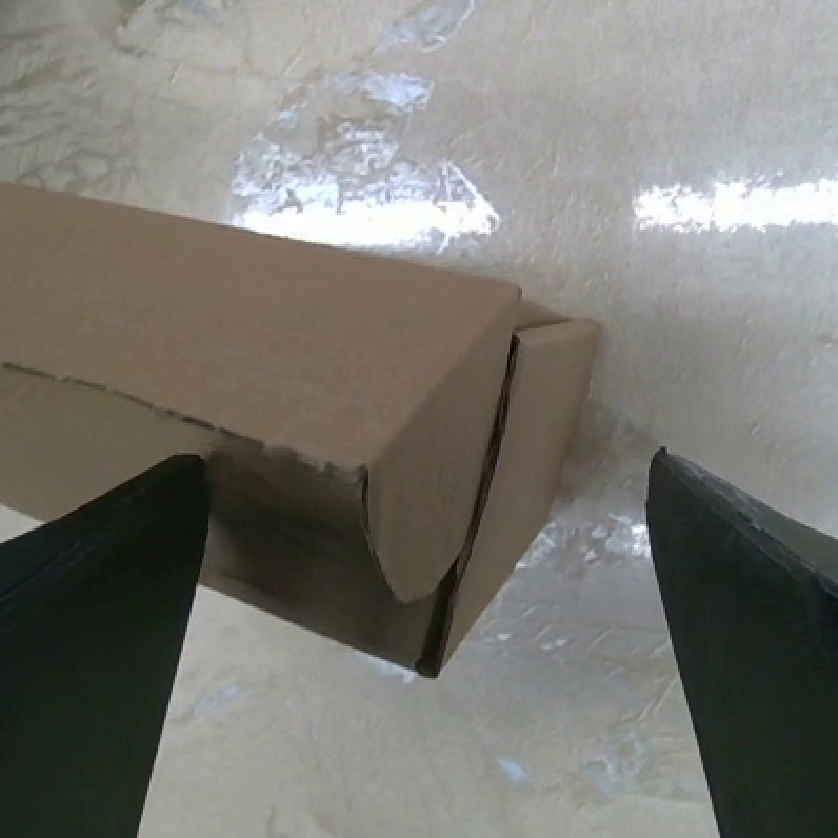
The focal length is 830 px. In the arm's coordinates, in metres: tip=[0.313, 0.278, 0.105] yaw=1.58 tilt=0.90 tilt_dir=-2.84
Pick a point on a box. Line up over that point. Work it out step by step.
Box: pixel (380, 407)
Going straight down, the gripper lands at: (536, 429)
Gap right in the image ≈ 0.013 m (measured in the arm's xy plane; from this camera angle, the point appears left of the landing spot)
Gap up in the image ≈ 0.015 m
Image right, in the arm's axes = (cos(yaw), sin(yaw)) = (cos(1.58), sin(1.58)) = (-0.009, 1.000)
Image up, in the arm's axes = (-sin(yaw), cos(yaw)) = (-1.000, -0.009)
Move = gap right · image right + gap up · image up = 0.013 · (-0.009, 1.000) + 0.015 · (-1.000, -0.009) = (-0.015, 0.013) m
New position = tip + move = (0.313, 0.278) + (-0.015, 0.013) = (0.298, 0.291) m
Distance to move = √((-0.015)² + 0.013²) = 0.01985 m
Lined up to begin with (within 0.02 m)? 0.01985 < 0.02, so yes
